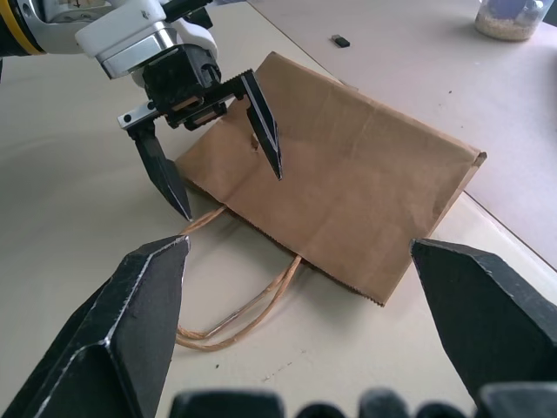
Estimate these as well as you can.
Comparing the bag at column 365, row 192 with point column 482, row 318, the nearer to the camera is point column 482, row 318.
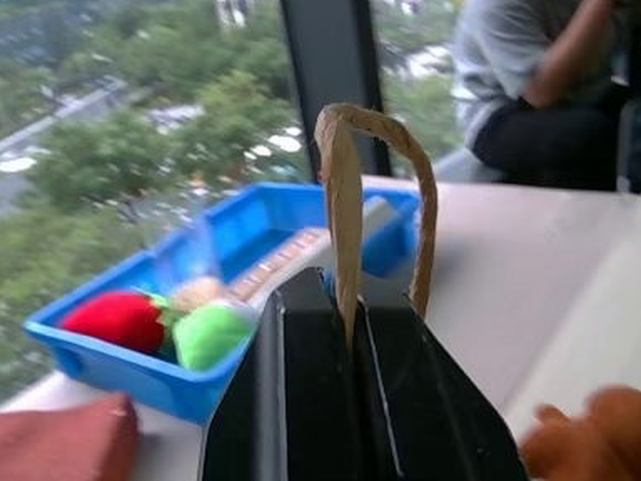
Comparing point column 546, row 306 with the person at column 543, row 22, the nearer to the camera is point column 546, row 306.
